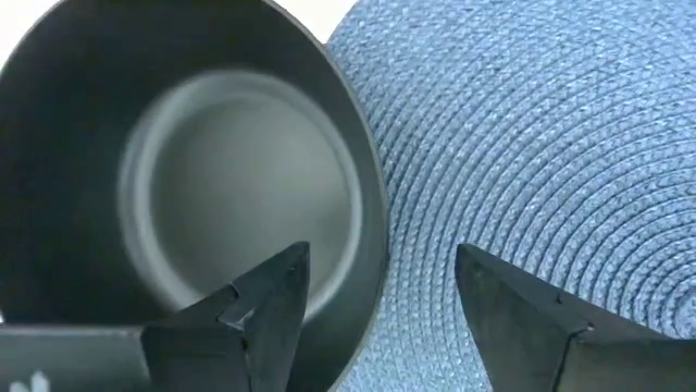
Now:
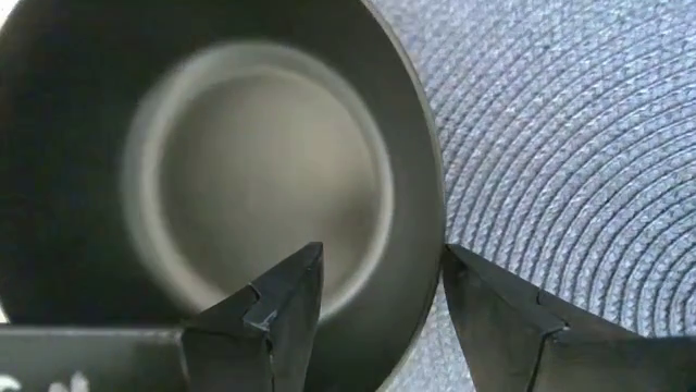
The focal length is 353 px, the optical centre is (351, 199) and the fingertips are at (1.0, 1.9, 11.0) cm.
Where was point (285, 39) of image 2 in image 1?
[265, 69]
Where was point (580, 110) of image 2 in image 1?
[530, 125]
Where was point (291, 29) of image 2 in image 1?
[270, 60]
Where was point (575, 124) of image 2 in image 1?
[526, 138]
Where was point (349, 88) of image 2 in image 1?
[319, 110]
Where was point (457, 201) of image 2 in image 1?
[422, 211]
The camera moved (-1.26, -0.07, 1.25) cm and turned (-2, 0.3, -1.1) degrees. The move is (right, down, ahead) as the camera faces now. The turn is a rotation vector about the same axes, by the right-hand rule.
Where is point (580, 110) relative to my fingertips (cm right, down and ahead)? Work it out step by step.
In image 1: (530, 125)
Lens distortion: small
With the camera's turn undone = (530, 125) rotated by (2, -0.3, 1.1) degrees = (531, 116)
Disparity in x = 531 − 580 = -49 px
Pixels from centre = 531 − 351 = 180 px
Depth = (focal length × move right − pixels from centre × move ahead) ÷ disparity = (353 × (-1.26) − 180 × 1.25) ÷ (-49) = (-444.78 − 225) ÷ (-49) = -669.78 ÷ (-49) = 13.7 cm
Right of the camera = (x − centre x) × depth ÷ focal length = (580 − 351) × 13.7 ÷ 353 = 8.9 cm
Down from the camera = (y − centre y) × depth ÷ focal length = (110 − 199) × 13.7 ÷ 353 = -3.5 cm
From the fingertips = (right, down, depth) − fingertips = (8.9, -3.5, 13.7) − (1.0, 1.9, 11.0) = (7.9, -5.4, 2.7) cm
If I closed now, would that point be between the fingertips? no
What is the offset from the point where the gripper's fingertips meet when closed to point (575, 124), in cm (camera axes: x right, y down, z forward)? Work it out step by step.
In image 1: (526, 138)
Lens distortion: small
With the camera's turn undone = (526, 138) rotated by (2, -0.3, 1.1) degrees = (526, 129)
Disparity in x = 526 − 575 = -49 px
Pixels from centre = 526 − 351 = 175 px
Depth = (focal length × move right − pixels from centre × move ahead) ÷ disparity = (353 × (-1.26) − 175 × 1.25) ÷ (-49) = (-444.78 − 218.75) ÷ (-49) = -663.53 ÷ (-49) = 13.5 cm
Right of the camera = (x − centre x) × depth ÷ focal length = (575 − 351) × 13.5 ÷ 353 = 8.6 cm
Down from the camera = (y − centre y) × depth ÷ focal length = (124 − 199) × 13.5 ÷ 353 = -2.9 cm
From the fingertips = (right, down, depth) − fingertips = (8.6, -2.9, 13.5) − (1.0, 1.9, 11.0) = (7.6, -4.8, 2.5) cm
If I closed now, would that point be between the fingertips? no
